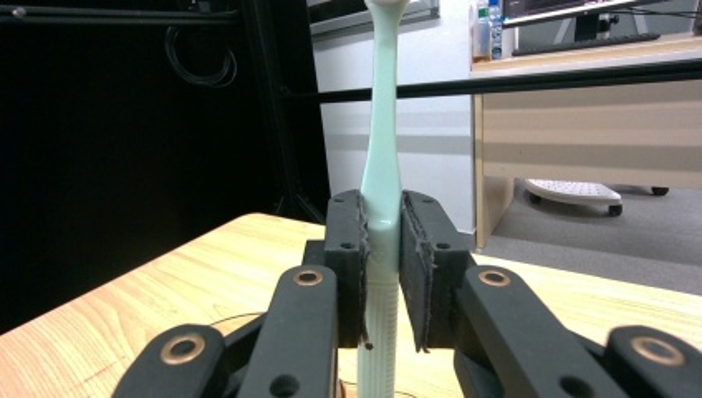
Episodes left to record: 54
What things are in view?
Toothbrush, gripper, wooden table, desk, bottles, keyboard
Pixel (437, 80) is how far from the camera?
124.7cm
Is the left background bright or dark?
The left background is very dark, almost black.
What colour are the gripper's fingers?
The gripper's fingers are dark grey to black.
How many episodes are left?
There are 54 episodes left to record.
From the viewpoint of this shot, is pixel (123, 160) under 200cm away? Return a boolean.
True
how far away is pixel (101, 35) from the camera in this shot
104.7cm
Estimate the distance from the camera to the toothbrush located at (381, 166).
10.1cm
